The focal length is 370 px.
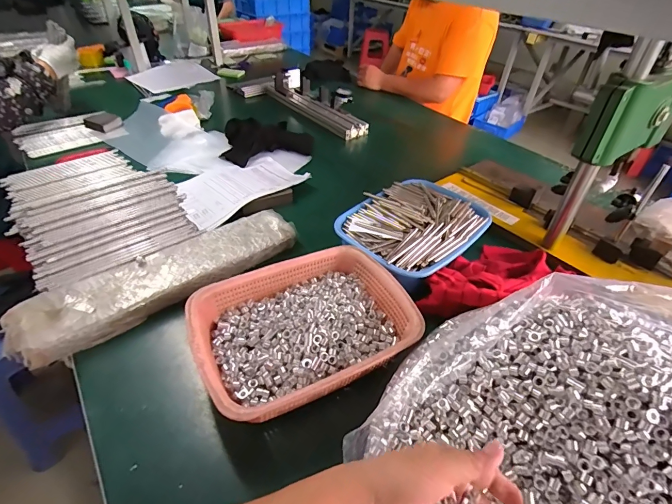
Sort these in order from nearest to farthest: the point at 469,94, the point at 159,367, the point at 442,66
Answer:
1. the point at 159,367
2. the point at 442,66
3. the point at 469,94

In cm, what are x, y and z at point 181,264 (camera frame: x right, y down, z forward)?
(-25.7, 2.0, 61.0)

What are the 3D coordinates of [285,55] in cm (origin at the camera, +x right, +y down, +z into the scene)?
(-23.8, -92.0, 171.5)

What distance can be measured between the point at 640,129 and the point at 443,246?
346 millimetres

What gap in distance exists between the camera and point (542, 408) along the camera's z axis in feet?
1.30

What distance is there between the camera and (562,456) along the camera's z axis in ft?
1.23

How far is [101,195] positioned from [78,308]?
244 millimetres

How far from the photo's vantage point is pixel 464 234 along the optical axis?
648mm

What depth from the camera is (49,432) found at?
1017 millimetres

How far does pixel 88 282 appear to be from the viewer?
0.56 meters

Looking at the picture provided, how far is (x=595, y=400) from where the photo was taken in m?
0.38

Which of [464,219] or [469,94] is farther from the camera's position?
[469,94]

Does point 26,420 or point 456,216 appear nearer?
point 456,216

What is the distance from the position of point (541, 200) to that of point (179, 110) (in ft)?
3.27

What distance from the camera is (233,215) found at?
750 millimetres

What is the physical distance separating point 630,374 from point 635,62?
41.9 cm

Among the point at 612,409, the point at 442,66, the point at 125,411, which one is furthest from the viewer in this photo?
the point at 442,66

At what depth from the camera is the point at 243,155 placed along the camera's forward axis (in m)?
0.94

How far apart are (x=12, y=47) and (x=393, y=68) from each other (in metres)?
1.43

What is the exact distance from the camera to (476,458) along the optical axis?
0.31 metres

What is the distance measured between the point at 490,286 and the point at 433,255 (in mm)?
100

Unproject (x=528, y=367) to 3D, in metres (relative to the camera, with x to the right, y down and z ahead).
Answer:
(0.216, 0.129, 0.410)

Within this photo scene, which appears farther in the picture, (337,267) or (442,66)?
(442,66)
